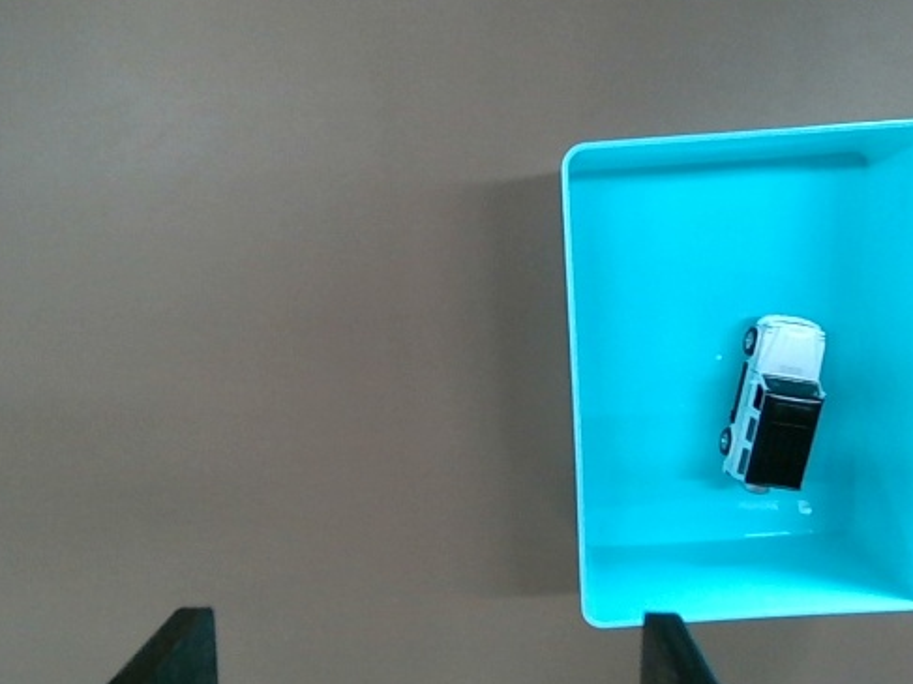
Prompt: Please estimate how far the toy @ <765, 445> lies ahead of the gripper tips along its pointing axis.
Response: 35.7 centimeters.

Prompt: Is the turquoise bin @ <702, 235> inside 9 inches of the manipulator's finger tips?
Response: No.

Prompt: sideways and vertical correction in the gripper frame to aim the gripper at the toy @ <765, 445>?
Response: 21.8 centimeters right / 4.0 centimeters down.

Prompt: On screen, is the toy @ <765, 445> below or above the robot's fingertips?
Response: Above.

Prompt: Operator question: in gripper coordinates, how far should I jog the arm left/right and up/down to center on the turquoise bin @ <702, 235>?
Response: 17.7 centimeters right / 11.2 centimeters up.

